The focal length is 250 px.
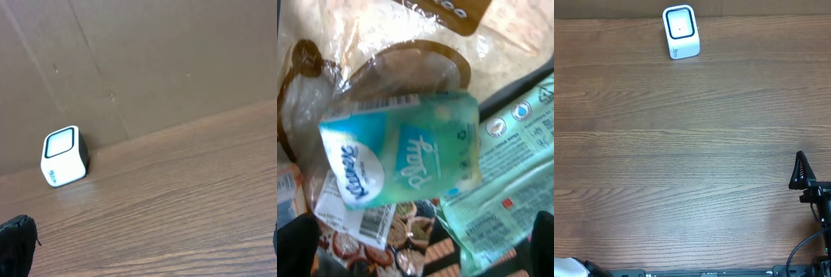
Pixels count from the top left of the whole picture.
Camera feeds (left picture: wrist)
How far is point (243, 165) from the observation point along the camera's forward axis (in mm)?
400

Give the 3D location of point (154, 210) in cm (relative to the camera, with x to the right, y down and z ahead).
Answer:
(2.5, 11.2, 38.8)

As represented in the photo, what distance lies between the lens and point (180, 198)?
0.390 metres

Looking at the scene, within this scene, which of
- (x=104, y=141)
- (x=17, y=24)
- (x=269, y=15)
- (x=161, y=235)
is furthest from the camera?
(x=104, y=141)

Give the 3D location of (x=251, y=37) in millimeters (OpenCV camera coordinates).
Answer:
(244, -219, 519)

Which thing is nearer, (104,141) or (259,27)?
(259,27)

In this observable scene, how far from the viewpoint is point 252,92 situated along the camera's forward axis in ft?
1.870

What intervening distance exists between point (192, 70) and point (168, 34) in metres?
0.096

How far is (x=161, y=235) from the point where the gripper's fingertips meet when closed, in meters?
0.262

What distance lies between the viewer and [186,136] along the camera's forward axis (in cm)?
56.6

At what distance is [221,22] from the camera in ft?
1.690

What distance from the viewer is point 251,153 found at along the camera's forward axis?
1.382ft

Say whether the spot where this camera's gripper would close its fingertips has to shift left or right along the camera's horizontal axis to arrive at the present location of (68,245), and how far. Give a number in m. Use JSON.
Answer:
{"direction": "left", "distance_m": 0.113}

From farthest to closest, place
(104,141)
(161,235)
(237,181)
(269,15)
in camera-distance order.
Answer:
(104,141) → (269,15) → (237,181) → (161,235)

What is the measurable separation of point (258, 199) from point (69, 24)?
1.692 ft

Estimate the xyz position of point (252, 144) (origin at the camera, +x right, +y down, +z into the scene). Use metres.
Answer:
(0.208, 0.011, 0.443)

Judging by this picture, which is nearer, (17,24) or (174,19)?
(174,19)

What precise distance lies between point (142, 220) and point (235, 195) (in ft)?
0.464

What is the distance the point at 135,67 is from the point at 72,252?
0.405 metres

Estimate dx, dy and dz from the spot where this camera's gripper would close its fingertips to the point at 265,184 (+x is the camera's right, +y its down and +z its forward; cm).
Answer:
(17.6, 3.2, 24.9)

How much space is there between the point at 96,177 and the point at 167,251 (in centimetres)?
27.6

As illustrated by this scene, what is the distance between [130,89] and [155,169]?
22.4 cm

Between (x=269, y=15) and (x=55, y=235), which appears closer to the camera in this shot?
(x=55, y=235)

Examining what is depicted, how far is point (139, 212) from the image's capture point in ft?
1.296

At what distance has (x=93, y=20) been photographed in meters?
0.551

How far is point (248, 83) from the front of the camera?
0.563 meters

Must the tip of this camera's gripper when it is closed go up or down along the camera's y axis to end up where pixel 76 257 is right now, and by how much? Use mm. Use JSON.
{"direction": "down", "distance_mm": 135}
